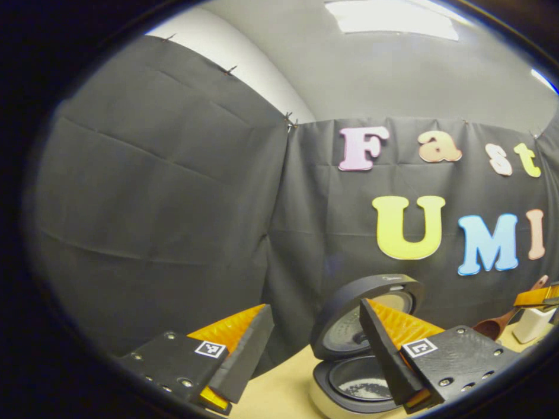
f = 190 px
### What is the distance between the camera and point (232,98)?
approx. 88.3 cm

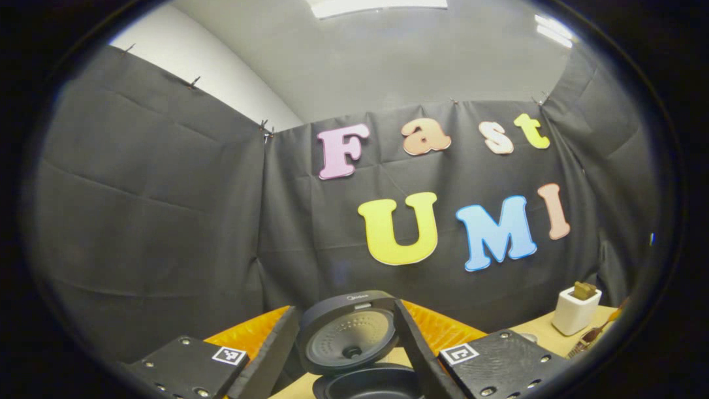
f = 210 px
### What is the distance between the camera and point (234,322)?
approx. 64.3 cm

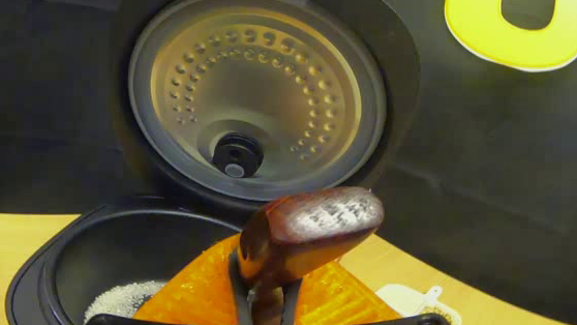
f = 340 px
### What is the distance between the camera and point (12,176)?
approx. 64.8 cm

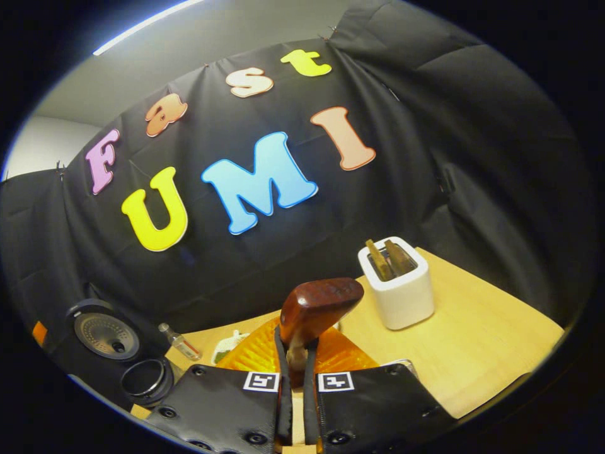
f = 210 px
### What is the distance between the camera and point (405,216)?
approx. 79.5 cm

